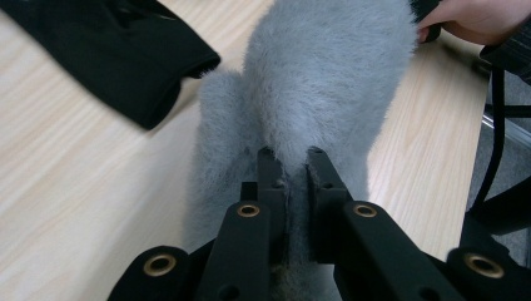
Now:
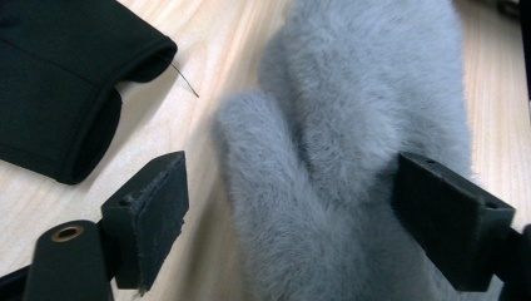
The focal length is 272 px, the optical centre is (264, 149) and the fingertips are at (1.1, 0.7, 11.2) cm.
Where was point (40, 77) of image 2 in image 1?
[144, 66]
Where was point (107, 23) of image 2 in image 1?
[182, 39]
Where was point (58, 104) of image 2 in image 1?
[149, 82]
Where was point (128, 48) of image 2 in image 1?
[192, 56]
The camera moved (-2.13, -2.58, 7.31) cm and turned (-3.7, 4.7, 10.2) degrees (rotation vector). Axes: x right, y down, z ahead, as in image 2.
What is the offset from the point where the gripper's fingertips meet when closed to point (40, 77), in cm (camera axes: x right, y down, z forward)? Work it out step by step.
In image 1: (144, 66)
Lens distortion: small
Without the rotation = (144, 66) rotated by (3.7, -4.7, -10.2) degrees = (98, 69)
Parallax in x = 98 - 40 = 58 px
Pixels from centre = 98 - 264 = -166 px
Depth = (focal length × move right - pixels from centre × move ahead) / parallax = (272 × (-2.13) - (-166) × 7.31) / 58 = (-579.36 - (-1213.46)) / 58 = 634.1 / 58 = 10.9 cm
Right of the camera ≈ -9.1 cm
Down from the camera ≈ -3.0 cm
Offset = (right, down, depth) - fingertips = (-9.1, -3.0, 10.9) - (1.1, 0.7, 11.2) = (-10.2, -3.7, -0.3) cm
Between the fingers? no
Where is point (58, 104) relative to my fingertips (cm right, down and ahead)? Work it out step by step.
In image 1: (149, 82)
Lens distortion: small
Without the rotation = (149, 82) rotated by (3.7, -4.7, -10.2) degrees = (107, 85)
Parallax in x = 107 - 58 = 49 px
Pixels from centre = 107 - 264 = -157 px
Depth = (focal length × move right - pixels from centre × move ahead) / parallax = (272 × (-2.13) - (-157) × 7.31) / 49 = (-579.36 - (-1147.67)) / 49 = 568.31 / 49 = 11.6 cm
Right of the camera ≈ -8.9 cm
Down from the camera ≈ -2.0 cm
Offset = (right, down, depth) - fingertips = (-8.9, -2.0, 11.6) - (1.1, 0.7, 11.2) = (-10.0, -2.7, 0.4) cm
Between the fingers? no
